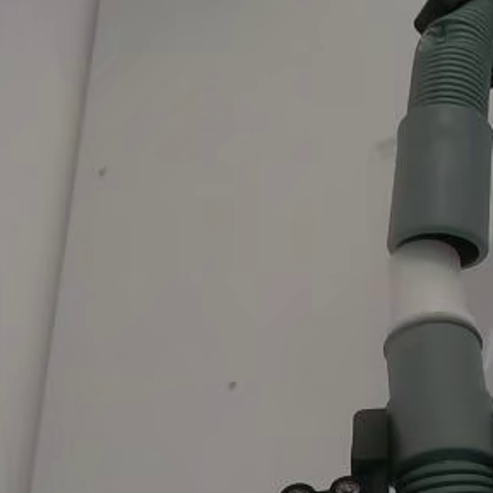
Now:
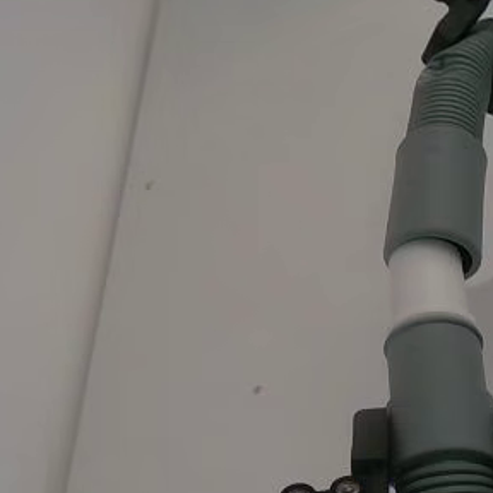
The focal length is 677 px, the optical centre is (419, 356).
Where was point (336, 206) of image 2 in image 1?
[303, 183]
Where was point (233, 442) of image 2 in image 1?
[203, 438]
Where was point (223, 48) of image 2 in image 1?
[172, 16]
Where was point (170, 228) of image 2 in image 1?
[123, 210]
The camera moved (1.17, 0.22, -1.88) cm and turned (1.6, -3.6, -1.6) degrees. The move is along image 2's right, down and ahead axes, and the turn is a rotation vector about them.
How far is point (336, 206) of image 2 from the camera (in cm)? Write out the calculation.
Same point in image 1: (303, 183)
Lens distortion: small
Corrected for the turn = (303, 183) rotated by (-1.6, 3.6, 1.6) degrees = (352, 202)
Disparity in x = 352 − 336 = 16 px
Pixels from centre = 352 − 419 = -67 px
Depth = (focal length × move right − pixels from centre × move ahead) ÷ disparity = (677 × 1.17 − (-67) × (-1.88)) ÷ 16 = (792.09 − 125.96) ÷ 16 = 666.13 ÷ 16 = 41.6 cm
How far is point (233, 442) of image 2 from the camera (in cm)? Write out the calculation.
Same point in image 1: (203, 438)
Lens distortion: small
Corrected for the turn = (203, 438) rotated by (-1.6, 3.6, 1.6) degrees = (246, 450)
Disparity in x = 246 − 233 = 13 px
Pixels from centre = 246 − 419 = -173 px
Depth = (focal length × move right − pixels from centre × move ahead) ÷ disparity = (677 × 1.17 − (-173) × (-1.88)) ÷ 13 = (792.09 − 325.24) ÷ 13 = 466.85 ÷ 13 = 35.9 cm
